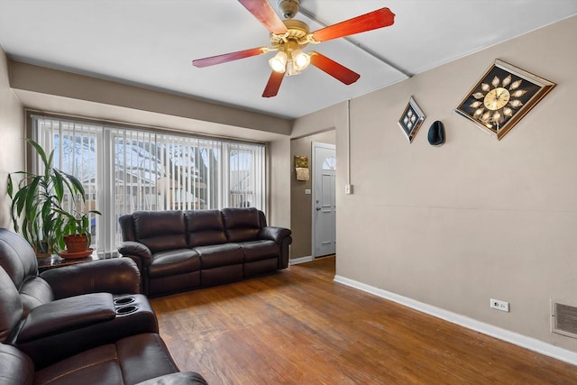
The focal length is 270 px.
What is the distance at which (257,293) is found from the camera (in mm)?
3402

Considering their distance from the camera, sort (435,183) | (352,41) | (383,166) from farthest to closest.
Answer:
(383,166) → (435,183) → (352,41)

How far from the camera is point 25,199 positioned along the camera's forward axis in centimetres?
254

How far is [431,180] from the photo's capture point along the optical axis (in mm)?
2871

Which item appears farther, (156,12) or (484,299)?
(484,299)

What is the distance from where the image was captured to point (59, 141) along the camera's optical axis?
347 cm

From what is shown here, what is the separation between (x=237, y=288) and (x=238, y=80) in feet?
8.62

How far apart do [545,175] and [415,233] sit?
1.23 meters

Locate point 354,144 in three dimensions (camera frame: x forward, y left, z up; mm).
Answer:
(3719, -914, 659)

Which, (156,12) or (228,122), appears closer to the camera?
(156,12)

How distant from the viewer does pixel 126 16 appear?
6.65 ft

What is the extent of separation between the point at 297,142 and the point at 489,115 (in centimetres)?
306

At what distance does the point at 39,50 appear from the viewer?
2492mm

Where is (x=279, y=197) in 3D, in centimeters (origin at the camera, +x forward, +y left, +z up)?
(516, 18, -10)

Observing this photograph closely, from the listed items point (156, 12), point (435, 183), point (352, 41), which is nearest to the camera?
point (156, 12)

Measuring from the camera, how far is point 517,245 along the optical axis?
2.29m

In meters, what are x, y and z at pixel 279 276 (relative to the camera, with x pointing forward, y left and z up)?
(4.13, 0.13, -1.28)

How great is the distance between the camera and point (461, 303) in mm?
2611

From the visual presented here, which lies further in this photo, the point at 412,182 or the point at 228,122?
the point at 228,122

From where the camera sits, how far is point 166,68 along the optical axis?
2.86m

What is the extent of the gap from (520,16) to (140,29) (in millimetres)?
2951

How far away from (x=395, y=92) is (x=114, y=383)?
11.5ft

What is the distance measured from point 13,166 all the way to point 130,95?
138 centimetres
